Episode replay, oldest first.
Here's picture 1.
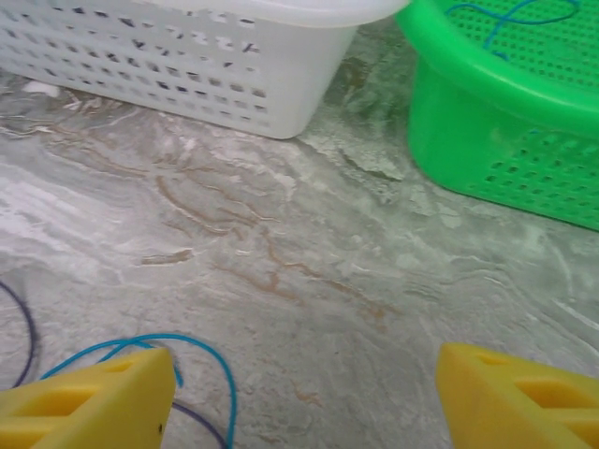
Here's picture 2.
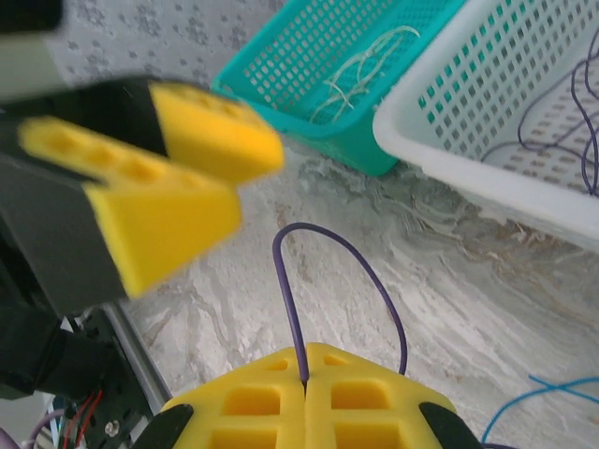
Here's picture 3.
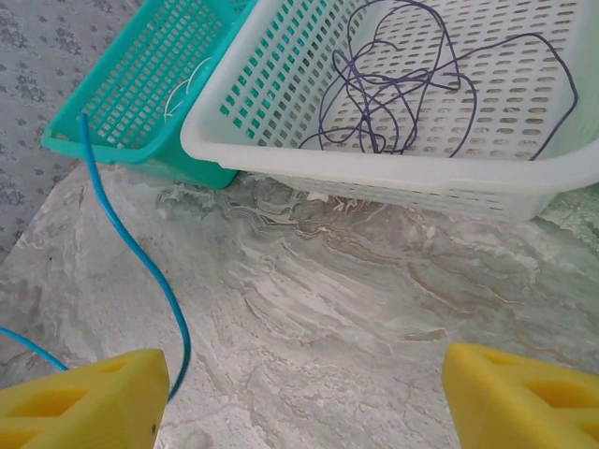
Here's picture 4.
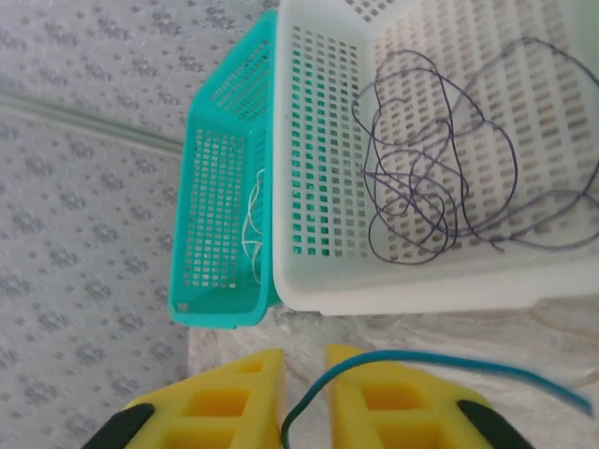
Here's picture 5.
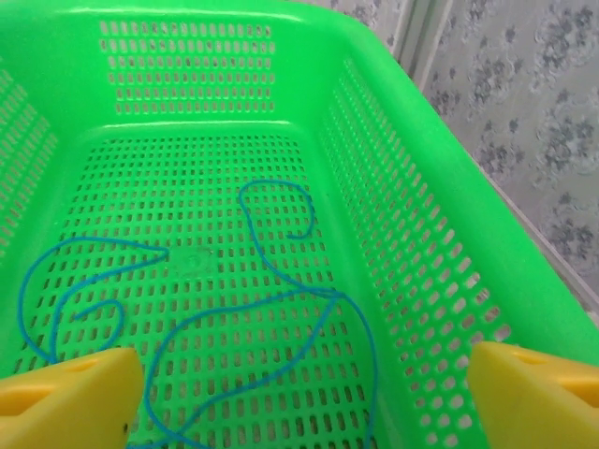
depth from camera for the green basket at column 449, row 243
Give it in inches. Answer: 6.0
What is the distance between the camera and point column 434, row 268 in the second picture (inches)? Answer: 11.1
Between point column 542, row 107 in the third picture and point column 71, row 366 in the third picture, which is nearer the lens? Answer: point column 542, row 107 in the third picture
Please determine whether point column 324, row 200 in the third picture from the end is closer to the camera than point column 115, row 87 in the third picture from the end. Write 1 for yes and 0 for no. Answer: 1
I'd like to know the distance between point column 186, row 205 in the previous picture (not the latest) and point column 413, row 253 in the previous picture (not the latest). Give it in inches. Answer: 14.1
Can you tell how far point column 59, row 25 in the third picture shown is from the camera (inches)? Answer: 25.7
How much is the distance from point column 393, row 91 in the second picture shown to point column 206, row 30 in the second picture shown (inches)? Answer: 21.5
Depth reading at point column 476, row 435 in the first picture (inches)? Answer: 2.9
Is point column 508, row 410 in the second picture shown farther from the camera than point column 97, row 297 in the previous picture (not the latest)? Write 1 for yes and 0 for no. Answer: 0
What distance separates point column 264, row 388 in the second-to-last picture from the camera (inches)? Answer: 2.7
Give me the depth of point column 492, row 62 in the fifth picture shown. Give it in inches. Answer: 14.7
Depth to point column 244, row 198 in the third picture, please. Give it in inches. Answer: 14.2
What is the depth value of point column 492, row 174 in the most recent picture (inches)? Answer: 15.4
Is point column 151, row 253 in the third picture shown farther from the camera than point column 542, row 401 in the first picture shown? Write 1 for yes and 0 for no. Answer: 1
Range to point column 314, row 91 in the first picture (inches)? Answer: 6.5
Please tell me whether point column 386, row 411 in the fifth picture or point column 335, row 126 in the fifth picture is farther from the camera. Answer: point column 335, row 126 in the fifth picture
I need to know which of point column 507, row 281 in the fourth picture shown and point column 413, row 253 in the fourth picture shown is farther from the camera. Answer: point column 413, row 253 in the fourth picture shown
